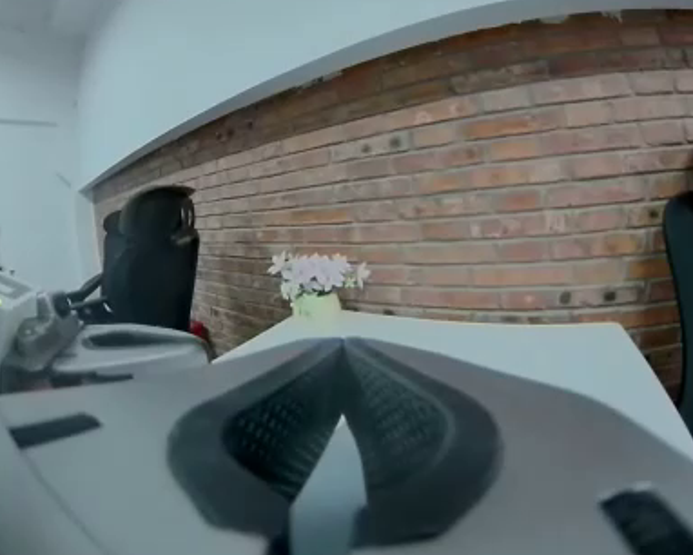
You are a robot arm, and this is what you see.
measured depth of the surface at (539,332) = 53.4 cm
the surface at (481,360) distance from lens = 50.2 cm
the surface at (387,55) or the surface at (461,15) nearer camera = The surface at (461,15)
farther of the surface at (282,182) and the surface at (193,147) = The surface at (193,147)
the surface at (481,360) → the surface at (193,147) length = 132.0 cm
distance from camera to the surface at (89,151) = 158.8 cm
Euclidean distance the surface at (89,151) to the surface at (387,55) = 251.6 cm
